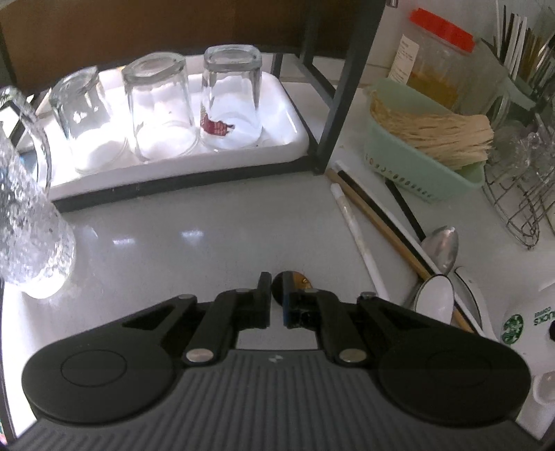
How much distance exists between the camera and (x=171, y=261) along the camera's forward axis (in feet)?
0.585

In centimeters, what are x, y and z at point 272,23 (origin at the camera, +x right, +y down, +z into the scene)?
(-0.4, -17.2, 18.3)

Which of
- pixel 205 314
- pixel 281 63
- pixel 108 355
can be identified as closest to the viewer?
pixel 108 355

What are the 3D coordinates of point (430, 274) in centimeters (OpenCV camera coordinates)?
(13.3, 4.9, 19.6)

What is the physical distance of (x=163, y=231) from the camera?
18.9 cm

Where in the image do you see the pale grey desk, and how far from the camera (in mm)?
(194, 239), 190 mm

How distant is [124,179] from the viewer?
0.188 meters

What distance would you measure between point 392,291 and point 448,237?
8.4 cm

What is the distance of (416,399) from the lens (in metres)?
0.040

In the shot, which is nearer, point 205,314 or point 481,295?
point 205,314

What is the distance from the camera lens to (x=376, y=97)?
224mm

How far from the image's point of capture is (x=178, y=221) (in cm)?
19.6

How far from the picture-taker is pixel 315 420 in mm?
39

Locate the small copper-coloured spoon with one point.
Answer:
(298, 281)

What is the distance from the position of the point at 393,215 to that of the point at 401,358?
197 mm

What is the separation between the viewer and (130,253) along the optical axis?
17.5cm

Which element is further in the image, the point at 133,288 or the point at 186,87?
the point at 186,87

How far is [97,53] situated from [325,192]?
0.809 feet

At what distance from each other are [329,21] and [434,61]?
15.1 centimetres
